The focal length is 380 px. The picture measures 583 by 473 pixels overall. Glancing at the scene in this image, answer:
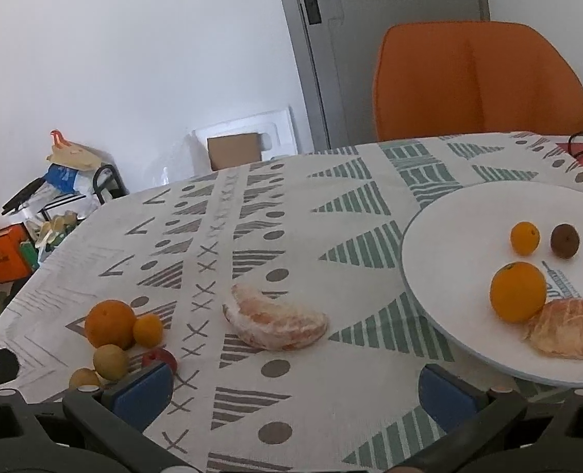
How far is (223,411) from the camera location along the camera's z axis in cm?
21.1

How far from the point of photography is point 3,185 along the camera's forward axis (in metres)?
1.886

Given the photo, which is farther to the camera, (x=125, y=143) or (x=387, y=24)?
(x=125, y=143)

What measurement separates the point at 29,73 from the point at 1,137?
0.451 m

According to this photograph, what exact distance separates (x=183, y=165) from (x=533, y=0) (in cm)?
156.4

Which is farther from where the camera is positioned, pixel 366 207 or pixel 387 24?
pixel 387 24

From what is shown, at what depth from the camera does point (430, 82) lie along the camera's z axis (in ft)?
2.202

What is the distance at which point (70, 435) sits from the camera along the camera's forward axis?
7.1 cm

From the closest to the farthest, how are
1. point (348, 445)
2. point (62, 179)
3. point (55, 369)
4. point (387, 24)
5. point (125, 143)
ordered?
point (348, 445) < point (55, 369) < point (387, 24) < point (62, 179) < point (125, 143)

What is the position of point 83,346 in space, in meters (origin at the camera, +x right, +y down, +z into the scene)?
(-0.178, 0.090, 0.284)

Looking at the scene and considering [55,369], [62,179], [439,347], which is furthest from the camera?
[62,179]

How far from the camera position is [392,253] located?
301 millimetres

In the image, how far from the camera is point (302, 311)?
259 millimetres

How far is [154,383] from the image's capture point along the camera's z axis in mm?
108

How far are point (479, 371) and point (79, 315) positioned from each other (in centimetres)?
33.6

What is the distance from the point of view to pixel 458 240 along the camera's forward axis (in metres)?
0.269

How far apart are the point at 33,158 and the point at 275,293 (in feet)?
7.064

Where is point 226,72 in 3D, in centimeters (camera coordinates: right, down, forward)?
(-28.8, -73.4, 159.3)

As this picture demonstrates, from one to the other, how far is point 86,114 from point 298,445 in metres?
1.978

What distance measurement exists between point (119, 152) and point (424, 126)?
1606 mm

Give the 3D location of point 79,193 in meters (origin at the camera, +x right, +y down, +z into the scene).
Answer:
(-1.029, -0.231, 1.667)

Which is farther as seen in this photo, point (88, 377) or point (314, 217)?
point (314, 217)

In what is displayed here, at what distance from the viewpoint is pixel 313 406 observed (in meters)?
0.202
